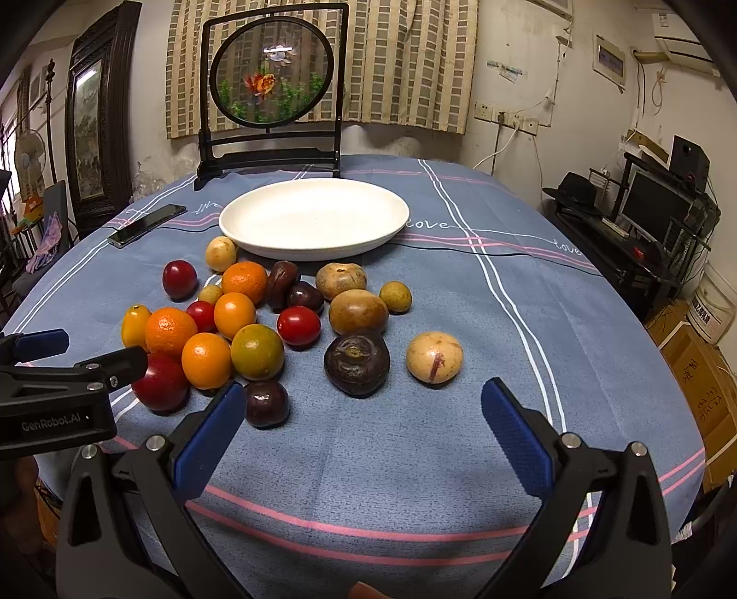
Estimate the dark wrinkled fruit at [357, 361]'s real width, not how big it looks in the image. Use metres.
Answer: about 0.043m
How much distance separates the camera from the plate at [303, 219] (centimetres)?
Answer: about 38.7cm
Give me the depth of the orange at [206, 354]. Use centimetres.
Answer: about 16.0cm
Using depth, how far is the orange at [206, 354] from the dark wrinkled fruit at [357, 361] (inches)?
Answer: about 3.9in
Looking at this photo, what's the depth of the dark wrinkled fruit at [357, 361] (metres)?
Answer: about 0.179m
